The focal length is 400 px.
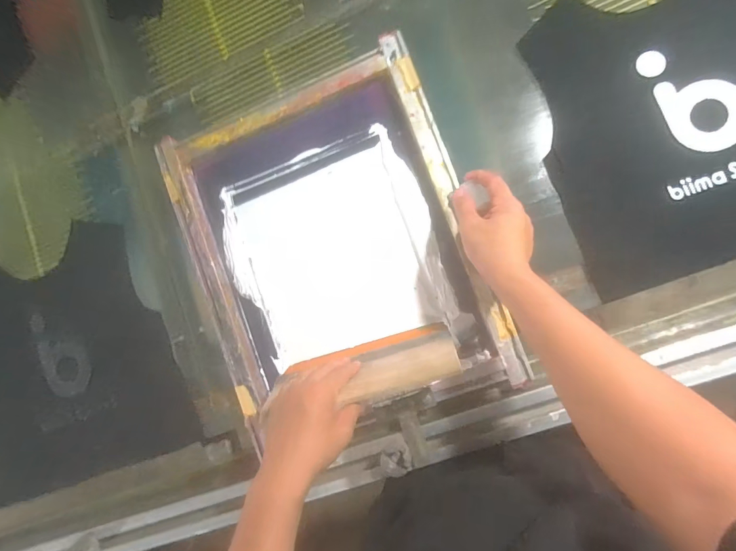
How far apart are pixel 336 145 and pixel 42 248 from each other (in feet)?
1.858

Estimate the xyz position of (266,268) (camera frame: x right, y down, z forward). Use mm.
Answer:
(-155, -11, 605)

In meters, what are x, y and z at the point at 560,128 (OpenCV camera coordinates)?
(0.266, -0.202, 0.549)

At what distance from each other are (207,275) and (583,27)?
626 mm

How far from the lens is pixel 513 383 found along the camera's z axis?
524 mm

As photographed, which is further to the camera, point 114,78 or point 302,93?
point 114,78

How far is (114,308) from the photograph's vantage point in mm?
848

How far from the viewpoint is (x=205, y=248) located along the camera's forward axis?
1.958 feet

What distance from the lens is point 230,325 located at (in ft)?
1.919

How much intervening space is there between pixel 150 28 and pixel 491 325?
2.348 feet

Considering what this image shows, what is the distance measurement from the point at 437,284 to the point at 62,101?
808mm

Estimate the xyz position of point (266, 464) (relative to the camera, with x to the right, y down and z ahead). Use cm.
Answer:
(-9.9, 18.5, 39.1)

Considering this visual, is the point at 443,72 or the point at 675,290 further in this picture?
the point at 675,290

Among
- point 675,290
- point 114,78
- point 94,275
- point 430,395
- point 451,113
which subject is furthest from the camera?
point 675,290

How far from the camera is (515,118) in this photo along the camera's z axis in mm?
571

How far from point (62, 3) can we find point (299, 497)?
1.016 metres

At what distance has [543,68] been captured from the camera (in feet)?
1.836

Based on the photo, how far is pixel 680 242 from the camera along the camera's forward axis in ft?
1.723

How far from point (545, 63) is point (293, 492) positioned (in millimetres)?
622

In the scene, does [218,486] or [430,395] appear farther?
[218,486]

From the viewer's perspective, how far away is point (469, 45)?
23.04 inches

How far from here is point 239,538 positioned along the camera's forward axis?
35.8 centimetres

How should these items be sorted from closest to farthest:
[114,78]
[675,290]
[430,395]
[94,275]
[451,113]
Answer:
[430,395] < [451,113] < [114,78] < [94,275] < [675,290]
